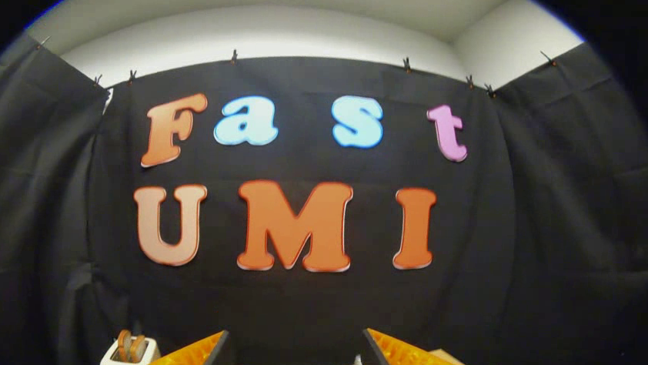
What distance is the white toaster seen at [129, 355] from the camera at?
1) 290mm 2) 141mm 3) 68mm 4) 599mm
1)
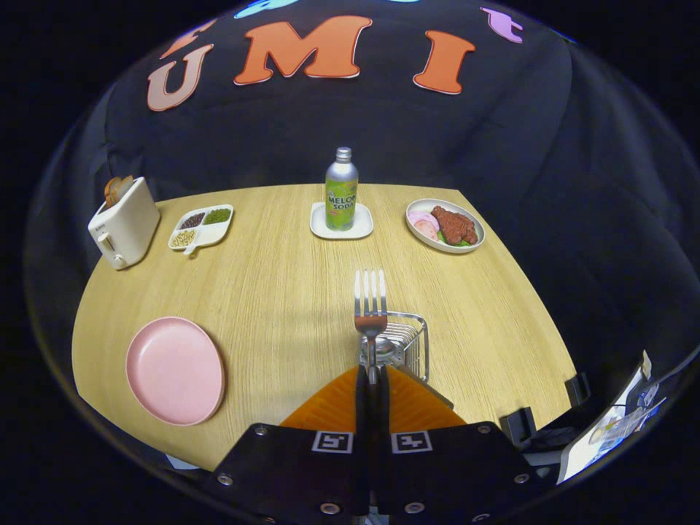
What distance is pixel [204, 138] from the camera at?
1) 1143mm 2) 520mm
2)
